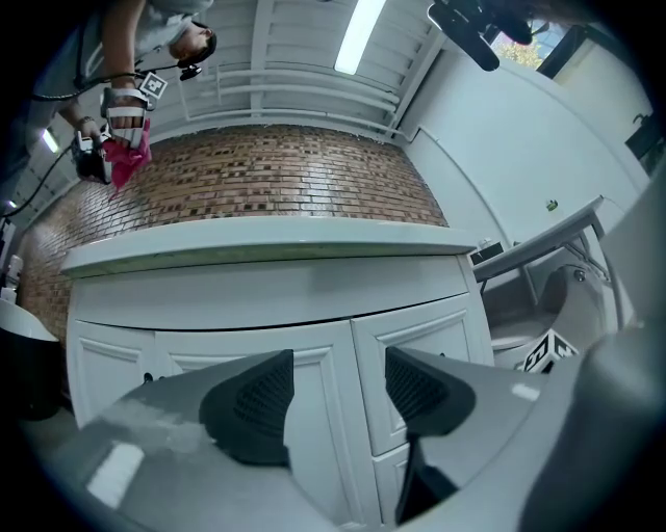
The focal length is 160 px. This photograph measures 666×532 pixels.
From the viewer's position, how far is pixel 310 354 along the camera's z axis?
0.187m

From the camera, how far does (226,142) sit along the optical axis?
92.0 centimetres

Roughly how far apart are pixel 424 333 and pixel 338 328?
15.6 centimetres

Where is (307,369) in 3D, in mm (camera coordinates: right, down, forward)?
(-36, 134, 183)

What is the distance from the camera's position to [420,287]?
10.18 inches

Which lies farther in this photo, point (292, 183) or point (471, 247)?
point (292, 183)

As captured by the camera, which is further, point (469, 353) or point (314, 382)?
point (469, 353)

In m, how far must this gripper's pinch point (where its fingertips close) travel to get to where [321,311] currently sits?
0.101

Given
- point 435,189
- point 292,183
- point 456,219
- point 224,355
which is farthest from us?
point 435,189

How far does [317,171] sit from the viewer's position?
0.983 metres

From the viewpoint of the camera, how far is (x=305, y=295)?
208 mm

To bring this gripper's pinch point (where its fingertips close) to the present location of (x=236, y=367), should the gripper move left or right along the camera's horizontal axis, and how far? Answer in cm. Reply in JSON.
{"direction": "left", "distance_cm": 5.3}

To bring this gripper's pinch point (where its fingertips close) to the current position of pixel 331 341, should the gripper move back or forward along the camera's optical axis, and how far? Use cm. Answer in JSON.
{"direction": "forward", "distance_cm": 8.8}

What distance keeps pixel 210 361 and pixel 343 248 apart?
23.7cm

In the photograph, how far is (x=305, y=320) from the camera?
0.650 ft

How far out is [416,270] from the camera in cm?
26.7

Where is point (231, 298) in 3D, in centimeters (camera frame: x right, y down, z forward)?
(-13.6, 4.1, 18.3)

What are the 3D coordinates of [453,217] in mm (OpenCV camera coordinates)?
(1011, -431, 1129)

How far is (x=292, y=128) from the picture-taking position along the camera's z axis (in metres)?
1.167

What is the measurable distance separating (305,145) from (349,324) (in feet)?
4.634

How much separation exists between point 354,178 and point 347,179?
6.6cm

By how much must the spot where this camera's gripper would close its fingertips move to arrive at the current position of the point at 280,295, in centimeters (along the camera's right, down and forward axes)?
(-8.0, -1.6, 9.0)

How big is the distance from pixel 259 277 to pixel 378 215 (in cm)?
92.2

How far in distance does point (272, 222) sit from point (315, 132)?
5.287 feet

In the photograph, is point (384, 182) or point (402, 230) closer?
point (402, 230)

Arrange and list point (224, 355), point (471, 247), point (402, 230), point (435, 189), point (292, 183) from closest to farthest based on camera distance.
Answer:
point (224, 355) < point (402, 230) < point (471, 247) < point (292, 183) < point (435, 189)

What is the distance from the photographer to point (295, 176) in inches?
36.09
